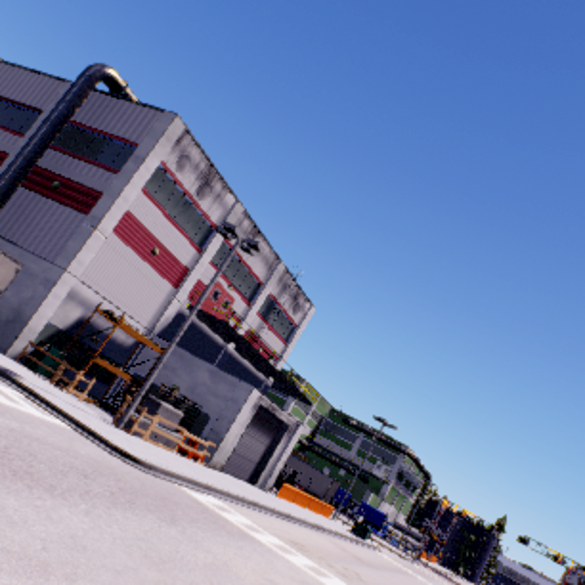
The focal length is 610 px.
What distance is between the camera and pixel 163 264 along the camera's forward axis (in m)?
36.6

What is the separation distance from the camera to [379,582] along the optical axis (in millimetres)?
27567

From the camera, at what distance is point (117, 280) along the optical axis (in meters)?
34.1

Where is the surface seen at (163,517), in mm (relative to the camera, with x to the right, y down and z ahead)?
(-3044, 5407, 14638)

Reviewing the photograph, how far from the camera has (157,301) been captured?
37.3m

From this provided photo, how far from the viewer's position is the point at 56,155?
35233 mm

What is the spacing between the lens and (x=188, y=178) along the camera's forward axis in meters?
35.8

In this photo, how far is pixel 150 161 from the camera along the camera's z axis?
32.8m

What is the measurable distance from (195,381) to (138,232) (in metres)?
8.90

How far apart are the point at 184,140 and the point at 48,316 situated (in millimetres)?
11877

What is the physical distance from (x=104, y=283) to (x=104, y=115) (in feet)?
31.7

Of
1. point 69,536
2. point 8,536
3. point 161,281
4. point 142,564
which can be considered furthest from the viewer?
point 161,281

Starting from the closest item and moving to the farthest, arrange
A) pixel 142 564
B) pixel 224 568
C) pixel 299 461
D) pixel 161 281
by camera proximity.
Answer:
pixel 142 564 < pixel 224 568 < pixel 161 281 < pixel 299 461

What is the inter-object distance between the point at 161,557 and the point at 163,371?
25.7m

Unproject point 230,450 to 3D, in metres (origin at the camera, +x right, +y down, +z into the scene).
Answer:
(-3.39, 8.93, 34.26)

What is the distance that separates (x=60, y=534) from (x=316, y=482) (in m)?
67.9

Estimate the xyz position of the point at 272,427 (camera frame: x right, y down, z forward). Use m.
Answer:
(-1.16, 8.55, 38.24)

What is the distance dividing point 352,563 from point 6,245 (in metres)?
24.1

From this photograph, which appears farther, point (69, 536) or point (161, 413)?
point (161, 413)

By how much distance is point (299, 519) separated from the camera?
3384 centimetres

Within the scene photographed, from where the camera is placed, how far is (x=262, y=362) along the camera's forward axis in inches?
1718

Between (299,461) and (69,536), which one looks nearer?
(69,536)
